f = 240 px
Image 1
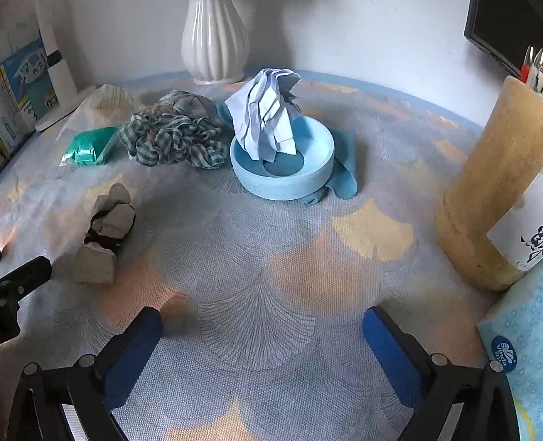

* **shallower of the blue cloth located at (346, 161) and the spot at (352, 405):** the spot at (352, 405)
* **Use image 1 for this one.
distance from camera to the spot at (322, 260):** 5.0 inches
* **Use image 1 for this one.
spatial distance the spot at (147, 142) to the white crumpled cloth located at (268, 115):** 3.1 inches
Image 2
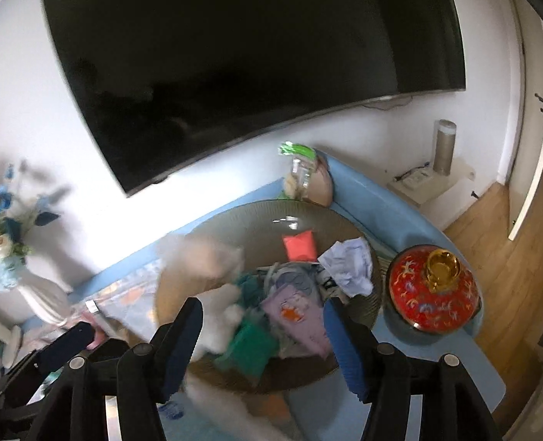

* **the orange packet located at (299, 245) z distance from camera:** 13.2 inches
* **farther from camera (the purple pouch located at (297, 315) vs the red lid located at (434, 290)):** the purple pouch
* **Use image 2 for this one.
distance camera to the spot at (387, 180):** 28.2 inches
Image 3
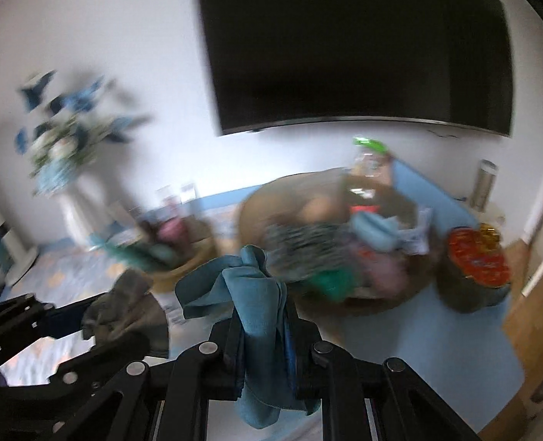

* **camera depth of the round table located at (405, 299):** 8.3 inches
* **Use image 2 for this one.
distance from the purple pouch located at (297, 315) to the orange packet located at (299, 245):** 4.7 inches
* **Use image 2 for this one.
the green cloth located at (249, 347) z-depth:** 8.1 inches
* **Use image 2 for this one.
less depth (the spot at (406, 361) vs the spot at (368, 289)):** the spot at (406, 361)
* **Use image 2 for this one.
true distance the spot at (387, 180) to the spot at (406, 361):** 29.9 inches
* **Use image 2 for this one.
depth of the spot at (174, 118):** 11.5 inches
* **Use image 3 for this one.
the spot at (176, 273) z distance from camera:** 6.9 inches
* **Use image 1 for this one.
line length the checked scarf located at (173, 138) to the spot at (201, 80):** 7.7 inches
